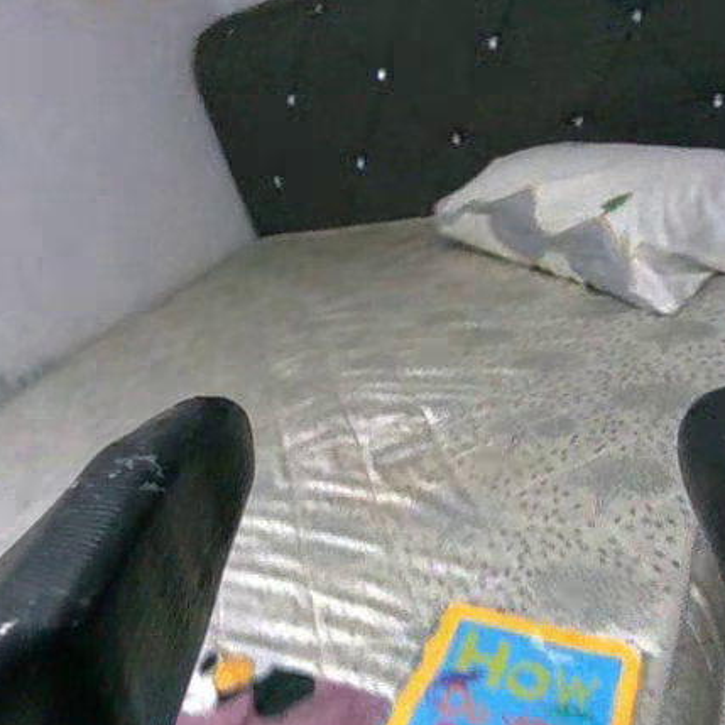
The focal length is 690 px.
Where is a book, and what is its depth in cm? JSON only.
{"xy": [514, 705], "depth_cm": 44.9}
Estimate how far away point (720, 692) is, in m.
0.481
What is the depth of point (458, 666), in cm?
48.4
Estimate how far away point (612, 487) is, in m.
0.638
